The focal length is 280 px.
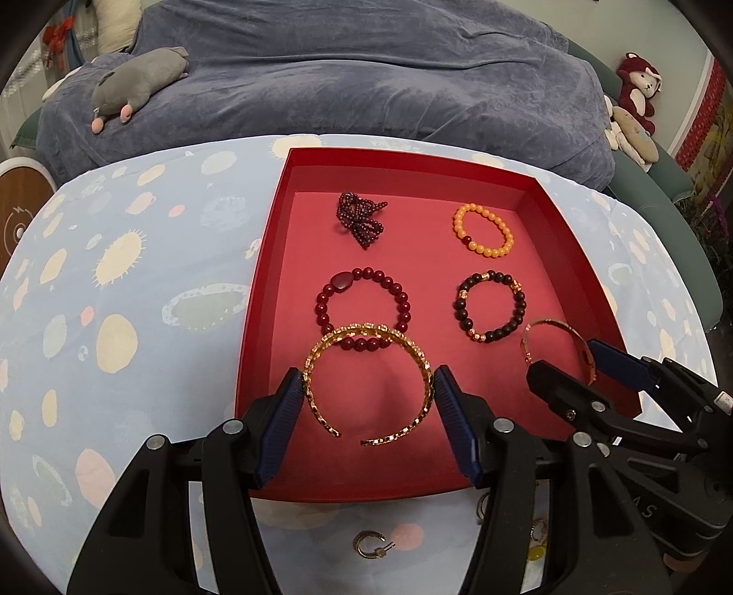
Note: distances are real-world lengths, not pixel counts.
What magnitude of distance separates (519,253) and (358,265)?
155 millimetres

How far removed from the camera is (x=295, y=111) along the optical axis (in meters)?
0.593

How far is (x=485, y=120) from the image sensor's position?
0.662 m

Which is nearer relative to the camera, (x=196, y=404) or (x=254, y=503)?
(x=254, y=503)

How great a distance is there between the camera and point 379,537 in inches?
4.41

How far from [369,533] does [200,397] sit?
12.5 centimetres

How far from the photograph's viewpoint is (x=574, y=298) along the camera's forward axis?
0.632ft

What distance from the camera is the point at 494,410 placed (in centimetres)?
15.9

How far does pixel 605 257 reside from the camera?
0.883 ft

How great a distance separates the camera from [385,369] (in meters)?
0.168

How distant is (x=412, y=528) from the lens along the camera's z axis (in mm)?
117

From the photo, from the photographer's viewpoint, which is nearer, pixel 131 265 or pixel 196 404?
pixel 196 404

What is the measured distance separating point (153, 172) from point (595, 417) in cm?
45.9

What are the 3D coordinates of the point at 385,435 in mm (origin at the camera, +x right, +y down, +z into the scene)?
(10, 77, 145)

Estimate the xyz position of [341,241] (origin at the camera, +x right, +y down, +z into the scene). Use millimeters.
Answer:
(-21, -44, 218)

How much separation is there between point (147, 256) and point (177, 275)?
0.048 meters

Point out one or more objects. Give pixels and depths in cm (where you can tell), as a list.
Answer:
- red tray [265,256]: 15.1 cm
- dark red bead bracelet [361,301]
- small gold hoop earring [371,544]
- patterned tablecloth [114,284]
- open gold chain-link cuff [320,414]

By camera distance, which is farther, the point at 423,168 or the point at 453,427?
the point at 423,168
